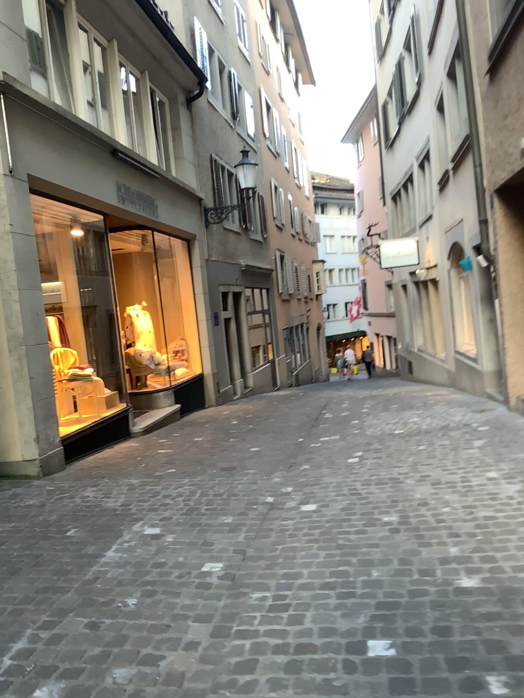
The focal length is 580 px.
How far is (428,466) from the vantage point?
462 cm

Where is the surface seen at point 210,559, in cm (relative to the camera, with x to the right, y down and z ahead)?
(-28, 122, 324)

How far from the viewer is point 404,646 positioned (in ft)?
7.21

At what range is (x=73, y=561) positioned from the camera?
3.31 m

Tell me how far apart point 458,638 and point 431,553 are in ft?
2.63

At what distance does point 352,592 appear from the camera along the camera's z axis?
2.68 meters

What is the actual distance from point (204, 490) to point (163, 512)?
0.56 meters

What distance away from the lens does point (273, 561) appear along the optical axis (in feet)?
10.3

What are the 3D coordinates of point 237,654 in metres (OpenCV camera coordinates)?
(-0.09, 1.24, 2.29)

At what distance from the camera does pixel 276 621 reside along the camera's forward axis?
2.49 m

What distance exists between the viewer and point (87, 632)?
2531 millimetres

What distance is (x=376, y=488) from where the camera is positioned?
167 inches

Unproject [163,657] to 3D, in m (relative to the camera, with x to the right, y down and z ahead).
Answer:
(-0.39, 1.26, 2.31)

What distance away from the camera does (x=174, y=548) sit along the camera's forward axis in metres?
3.42
